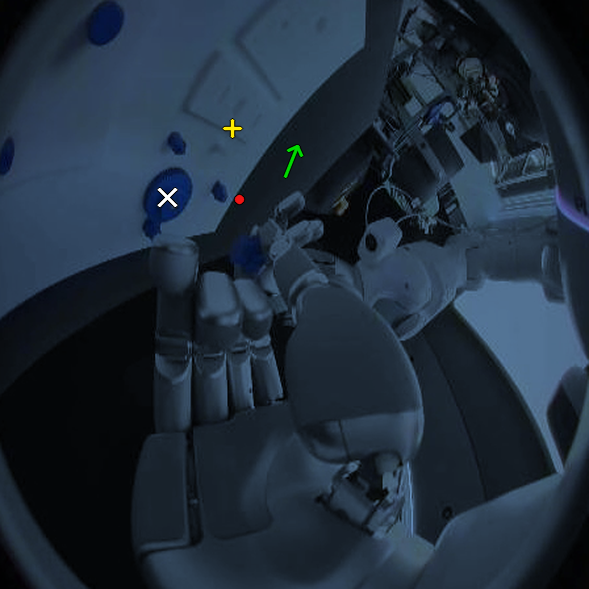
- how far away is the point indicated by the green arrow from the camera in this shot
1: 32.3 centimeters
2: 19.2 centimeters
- 1
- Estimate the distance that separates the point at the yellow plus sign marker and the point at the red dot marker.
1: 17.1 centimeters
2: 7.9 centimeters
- 1
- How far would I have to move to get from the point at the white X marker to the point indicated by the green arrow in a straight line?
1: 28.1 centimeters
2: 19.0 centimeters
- 1
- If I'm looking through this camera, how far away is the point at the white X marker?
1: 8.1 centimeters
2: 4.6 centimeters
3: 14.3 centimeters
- 3
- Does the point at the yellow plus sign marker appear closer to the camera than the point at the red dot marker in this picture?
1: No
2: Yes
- 2
